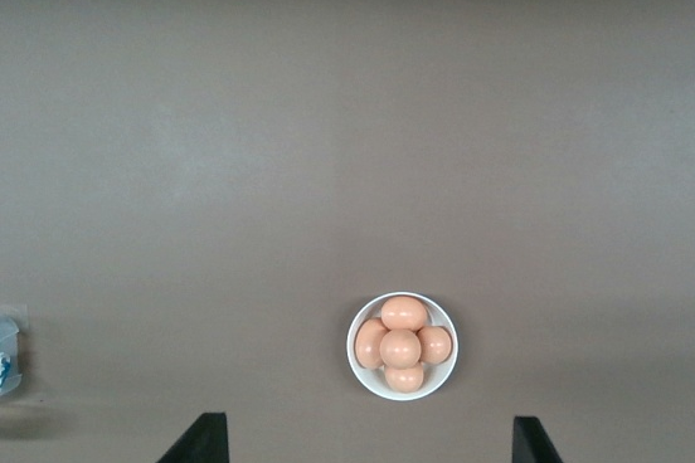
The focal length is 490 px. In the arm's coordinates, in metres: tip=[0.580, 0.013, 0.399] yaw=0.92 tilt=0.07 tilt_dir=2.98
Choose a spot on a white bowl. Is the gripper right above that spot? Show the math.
White bowl: at (437, 373)
Spot straight below the gripper: (405, 282)
Error right in the image ≈ 0.035 m
Error up in the image ≈ -0.097 m
Image right, in the arm's axes = (cos(yaw), sin(yaw)) = (cos(0.92), sin(0.92)) = (0.606, 0.796)
Image up, in the arm's axes = (-sin(yaw), cos(yaw)) = (-0.796, 0.606)
Move = error right × image right + error up × image up = 0.035 × (0.606, 0.796) + (-0.097) × (-0.796, 0.606) = (0.098, -0.031) m
Target = tip + move = (0.580, 0.013) + (0.098, -0.031) = (0.678, -0.018) m
Length of the move = √(0.098² + (-0.031)²) = 0.103 m
Lined up (within 0.02 m)? 0.103 ≥ 0.02, so no
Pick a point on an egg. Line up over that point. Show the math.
Egg: at (401, 350)
Spot straight below the gripper: (405, 282)
Error right in the image ≈ -0.004 m
Error up in the image ≈ -0.064 m
Image right, in the arm's axes = (cos(yaw), sin(yaw)) = (cos(0.92), sin(0.92)) = (0.606, 0.796)
Image up, in the arm's axes = (-sin(yaw), cos(yaw)) = (-0.796, 0.606)
Move = error right × image right + error up × image up = -0.004 × (0.606, 0.796) + (-0.064) × (-0.796, 0.606) = (0.049, -0.042) m
Target = tip + move = (0.580, 0.013) + (0.049, -0.042) = (0.629, -0.029) m
Length of the move = √(0.049² + (-0.042)²) = 0.065 m
Already lined up (within 0.02 m)? 0.065 ≥ 0.02, so no
